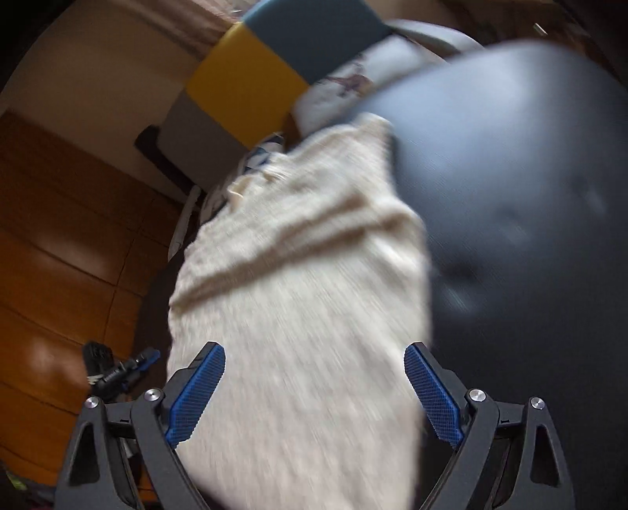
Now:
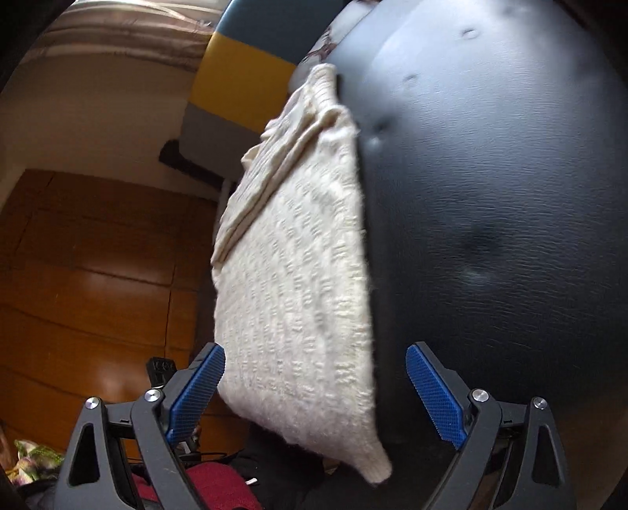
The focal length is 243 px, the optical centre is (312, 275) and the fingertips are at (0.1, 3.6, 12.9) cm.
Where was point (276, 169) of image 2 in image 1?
[283, 241]
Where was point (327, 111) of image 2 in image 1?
[390, 209]
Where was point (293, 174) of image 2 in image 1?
[310, 263]
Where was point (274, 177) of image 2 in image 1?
[281, 253]
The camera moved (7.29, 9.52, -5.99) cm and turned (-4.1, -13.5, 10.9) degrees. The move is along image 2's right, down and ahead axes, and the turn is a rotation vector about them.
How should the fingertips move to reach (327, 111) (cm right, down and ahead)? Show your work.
Match in image 1: (390, 209)
Lens distortion: large, but it mostly cancels out here
With the camera's turn undone = (390, 209) rotated by (4.1, 13.5, -10.9) degrees = (444, 160)
Shift in x = 444 − 327 = 117 px
Pixels from centre = 444 − 312 = 132 px
Depth = (focal length × move right − pixels from centre × move ahead) / shift = (243 × 7.29 − 132 × (-5.99)) / 117 = (1771.47 − (-790.68)) / 117 = 2562.15 / 117 = 21.9 cm
Right of the camera ≈ 1.6 cm
Down from the camera ≈ -17.7 cm
Offset = (right, down, depth) − fingertips = (1.6, -17.7, 21.9) − (0.1, 3.6, 12.9) = (1.5, -21.3, 9.0) cm
Between the fingers? no
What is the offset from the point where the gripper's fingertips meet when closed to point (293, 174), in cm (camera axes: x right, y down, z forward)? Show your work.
Match in image 1: (310, 263)
Lens distortion: small
With the camera's turn undone = (310, 263) rotated by (4.1, 13.5, -10.9) degrees = (364, 240)
Shift in x = 364 − 293 = 71 px
Pixels from centre = 364 − 312 = 52 px
Depth = (focal length × move right − pixels from centre × move ahead) / shift = (243 × 7.29 − 52 × (-5.99)) / 71 = (1771.47 − (-311.48)) / 71 = 2082.95 / 71 = 29.3 cm
Right of the camera ≈ -2.5 cm
Down from the camera ≈ -13.0 cm
Offset = (right, down, depth) − fingertips = (-2.5, -13.0, 29.3) − (0.1, 3.6, 12.9) = (-2.6, -16.6, 16.4) cm
Between the fingers? no
